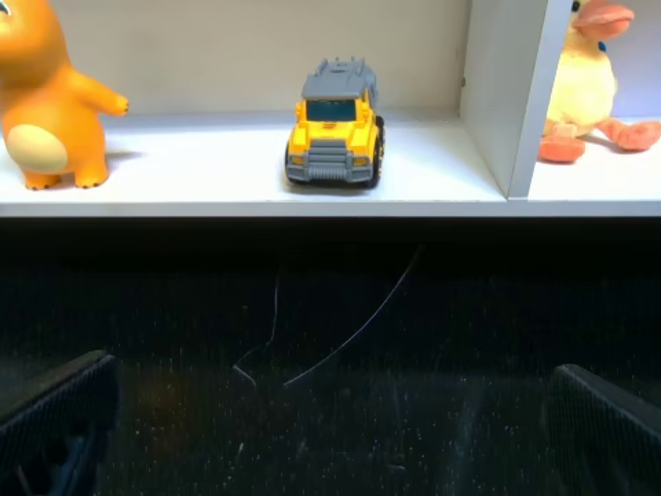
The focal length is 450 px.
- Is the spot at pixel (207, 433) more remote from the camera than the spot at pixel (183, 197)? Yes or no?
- No.
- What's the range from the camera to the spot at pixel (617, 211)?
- 28.9 cm.
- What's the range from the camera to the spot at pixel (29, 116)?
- 28.6 cm.
